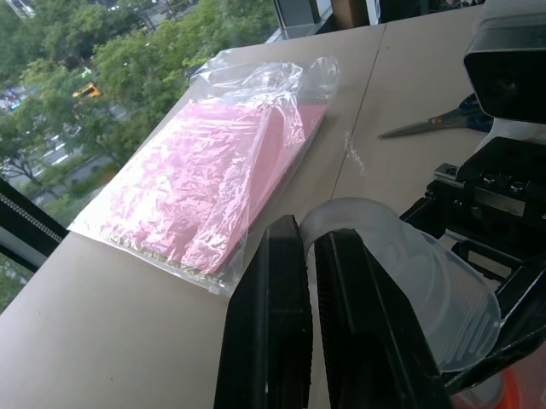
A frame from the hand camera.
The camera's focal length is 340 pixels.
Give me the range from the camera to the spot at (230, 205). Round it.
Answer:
Around 37 centimeters.
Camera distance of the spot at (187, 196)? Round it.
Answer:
Around 40 centimeters.
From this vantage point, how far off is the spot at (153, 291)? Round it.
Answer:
Around 35 centimeters.
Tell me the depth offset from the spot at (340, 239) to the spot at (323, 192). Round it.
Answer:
Around 29 centimeters.
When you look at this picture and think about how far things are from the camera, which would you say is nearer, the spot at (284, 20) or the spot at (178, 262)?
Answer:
The spot at (178, 262).
